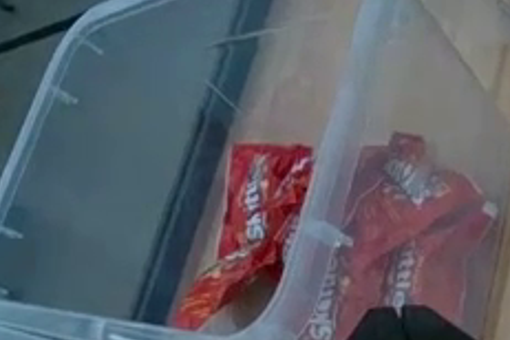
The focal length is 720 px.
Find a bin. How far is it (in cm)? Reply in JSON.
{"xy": [93, 213], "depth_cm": 44.4}
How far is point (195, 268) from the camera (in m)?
0.498
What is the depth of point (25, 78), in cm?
319.5
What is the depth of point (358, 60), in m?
0.255
